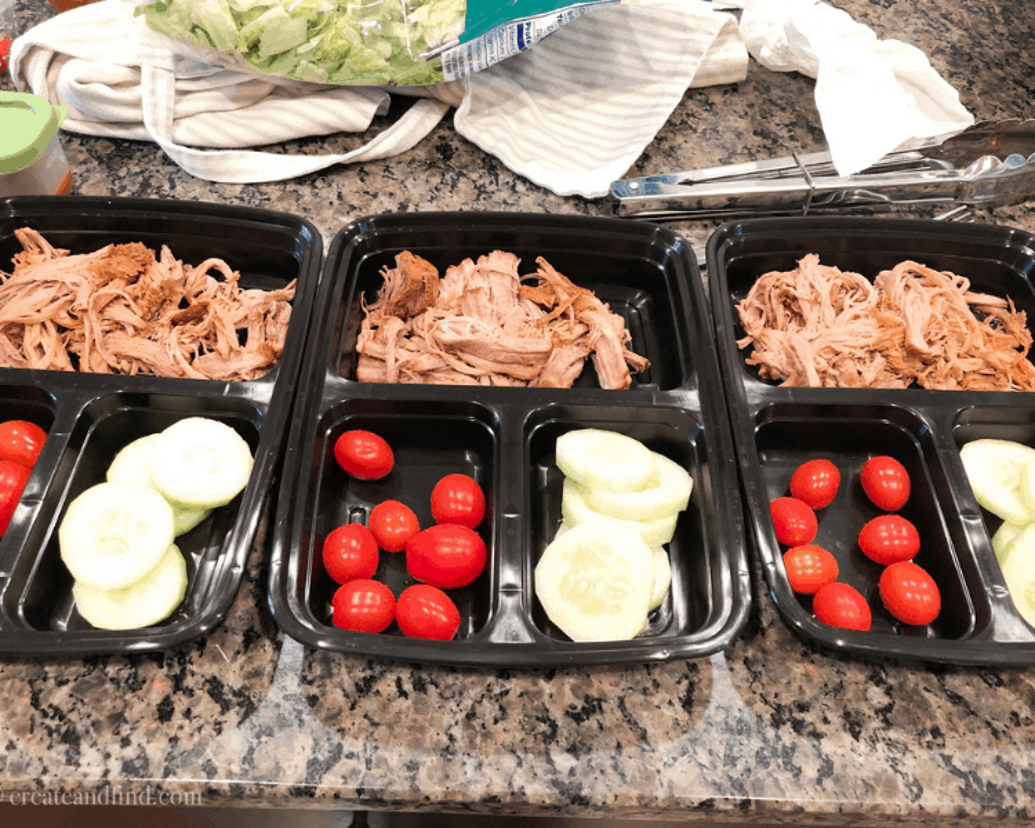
[request] will need to grip the red cherry tomato seen at (446, 555), how wide is it
Reply in plain English.
[reply] About 2.8 centimetres across.
[request] What's the end-to-end length of the pile of pulled pork seen at (489, 327)? Reply in plain English.
[reply] 13.8 centimetres, roughly.
[request] Width of the black meal prep container seen at (514, 445) please. Reply in plain English.
[reply] The black meal prep container seen at (514, 445): about 21.3 centimetres.
